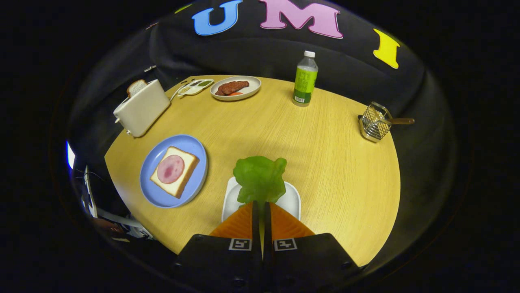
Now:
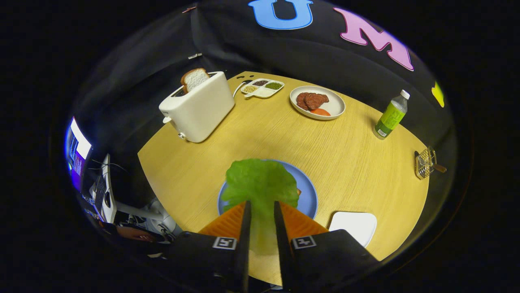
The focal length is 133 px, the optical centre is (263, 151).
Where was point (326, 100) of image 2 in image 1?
[246, 84]
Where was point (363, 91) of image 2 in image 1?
[291, 71]
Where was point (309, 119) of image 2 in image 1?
[224, 102]
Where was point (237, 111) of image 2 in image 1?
[171, 108]
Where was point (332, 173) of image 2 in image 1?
[233, 142]
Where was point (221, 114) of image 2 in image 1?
[157, 112]
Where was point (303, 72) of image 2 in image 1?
[234, 67]
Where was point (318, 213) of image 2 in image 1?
[217, 180]
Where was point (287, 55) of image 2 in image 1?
[219, 55]
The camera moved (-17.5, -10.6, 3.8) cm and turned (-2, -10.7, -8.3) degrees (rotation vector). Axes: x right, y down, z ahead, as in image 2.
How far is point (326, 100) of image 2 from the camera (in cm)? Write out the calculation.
Same point in image 1: (246, 84)
Lens distortion: too large to triangulate
Estimated depth ≈ 41.8 cm
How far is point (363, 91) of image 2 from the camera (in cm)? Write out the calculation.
Same point in image 1: (291, 71)
Lens distortion: too large to triangulate
Estimated depth ≈ 42.3 cm
